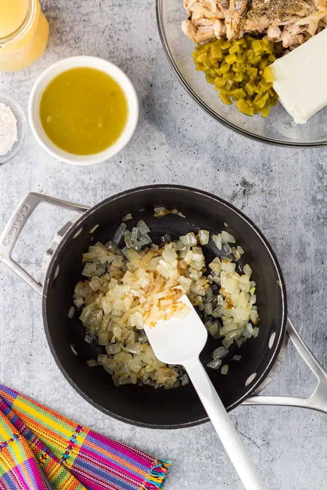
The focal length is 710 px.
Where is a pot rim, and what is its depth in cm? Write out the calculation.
Pixel: (195, 192)
Edges: (56, 251), (277, 353)
Span in pixels = sqrt((277 - 56)^2 + (353 - 251)^2) = 243 px
Real span: about 21.9 cm
Distance from the camera = focal length * real span / span in pixels = 710 * 21.9 / 243 = 64.0 cm
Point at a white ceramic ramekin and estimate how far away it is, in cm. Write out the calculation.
Pixel: (89, 64)
Edges: (28, 118), (136, 99)
Span in pixels = sqrt((136 - 28)^2 + (118 - 99)^2) = 110 px
Real span: about 10.8 cm
Distance from the camera = focal length * real span / span in pixels = 710 * 10.8 / 110 = 69.7 cm
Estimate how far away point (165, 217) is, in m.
0.732
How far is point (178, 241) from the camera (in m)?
0.731
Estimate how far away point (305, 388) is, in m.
0.742
